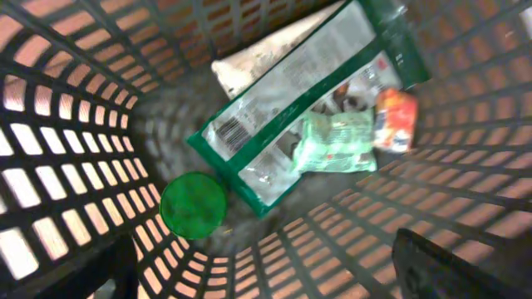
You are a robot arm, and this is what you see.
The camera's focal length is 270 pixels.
1. If the long green-edged packet at pixel column 307, row 100 were picked up and set down at the round green lid, which way would it have moved across the image: left or right?
left
2. To move the barcode at pixel column 232, row 131 onto the spot where the pale green pouch at pixel column 337, row 142 is, which way and how far in camera left/right, up/down and forward/back? In cm, please. Roughly is fine.
13 cm right / 1 cm down / 1 cm back
3. Based on the photo, is the round green lid too wide to grip with fingers that open to 3.8 cm?
yes
4. For moving the white packet at pixel column 266, row 53 to the barcode, state the direction in the image: up or down.
down
